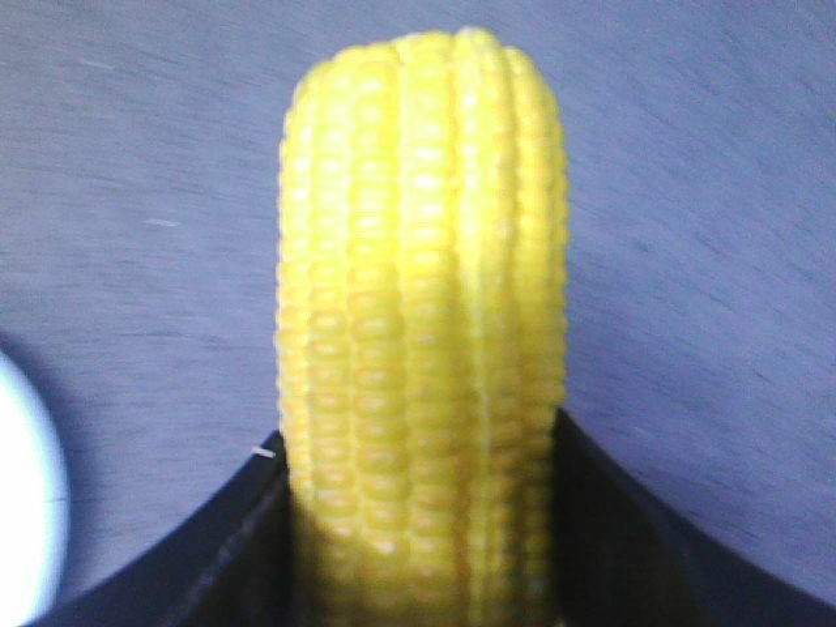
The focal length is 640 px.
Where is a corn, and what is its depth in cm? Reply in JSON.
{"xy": [425, 301], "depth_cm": 9.3}
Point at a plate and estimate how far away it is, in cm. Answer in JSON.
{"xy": [26, 511], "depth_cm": 25.6}
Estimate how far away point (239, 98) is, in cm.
33.4
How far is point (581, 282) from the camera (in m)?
0.308
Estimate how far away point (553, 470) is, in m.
0.103
